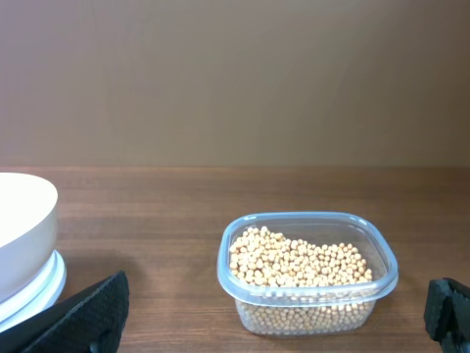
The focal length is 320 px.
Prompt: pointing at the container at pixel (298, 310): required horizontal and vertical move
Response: 0.012 m to the right, 0.141 m down

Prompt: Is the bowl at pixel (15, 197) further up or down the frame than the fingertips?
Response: up

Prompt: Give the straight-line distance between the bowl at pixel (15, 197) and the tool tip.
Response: 0.371 m

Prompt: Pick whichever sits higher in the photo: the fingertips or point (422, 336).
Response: the fingertips

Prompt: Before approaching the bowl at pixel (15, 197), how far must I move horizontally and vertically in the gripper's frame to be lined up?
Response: 0.286 m to the left, 0.088 m down

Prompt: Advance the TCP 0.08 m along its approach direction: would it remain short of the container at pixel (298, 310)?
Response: yes

